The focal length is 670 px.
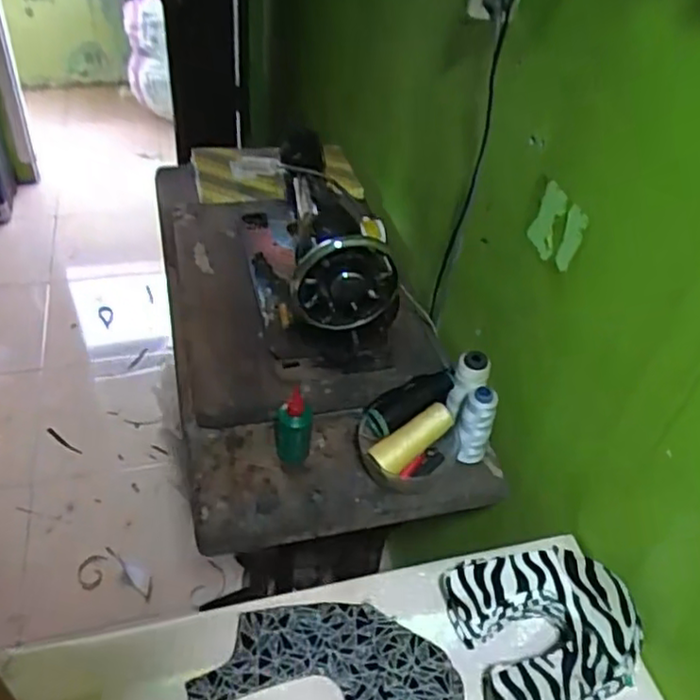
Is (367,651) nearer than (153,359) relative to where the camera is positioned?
Yes

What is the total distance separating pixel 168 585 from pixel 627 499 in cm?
108.7

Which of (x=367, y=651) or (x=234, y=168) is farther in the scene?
(x=234, y=168)

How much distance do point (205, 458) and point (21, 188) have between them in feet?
6.447

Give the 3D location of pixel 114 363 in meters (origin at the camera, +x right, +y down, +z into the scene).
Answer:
(-0.681, 0.040, 1.947)

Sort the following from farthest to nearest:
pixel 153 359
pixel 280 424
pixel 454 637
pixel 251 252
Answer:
pixel 153 359 > pixel 251 252 > pixel 280 424 > pixel 454 637

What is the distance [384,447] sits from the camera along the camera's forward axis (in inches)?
31.50

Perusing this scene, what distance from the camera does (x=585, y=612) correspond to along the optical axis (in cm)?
65.1

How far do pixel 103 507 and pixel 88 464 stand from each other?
0.444 ft

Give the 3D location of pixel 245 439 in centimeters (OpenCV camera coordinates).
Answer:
(-13.4, 11.5, 86.6)

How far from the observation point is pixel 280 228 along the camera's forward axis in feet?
3.727

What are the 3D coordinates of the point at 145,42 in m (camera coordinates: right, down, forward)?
(-0.765, -1.149, 2.520)

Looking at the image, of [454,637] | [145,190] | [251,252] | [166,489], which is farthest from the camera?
[145,190]

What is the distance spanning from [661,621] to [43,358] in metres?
1.757

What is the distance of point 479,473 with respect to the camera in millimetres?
866

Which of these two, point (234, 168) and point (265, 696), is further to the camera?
point (234, 168)

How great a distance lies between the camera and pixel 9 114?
233.9cm

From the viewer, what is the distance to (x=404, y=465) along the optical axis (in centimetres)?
80.8

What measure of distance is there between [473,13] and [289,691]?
2.425ft

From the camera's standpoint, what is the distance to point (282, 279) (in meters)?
1.056

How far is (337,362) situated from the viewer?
3.068ft

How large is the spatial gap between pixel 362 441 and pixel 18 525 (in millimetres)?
1066

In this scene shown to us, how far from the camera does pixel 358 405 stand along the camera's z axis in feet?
2.957
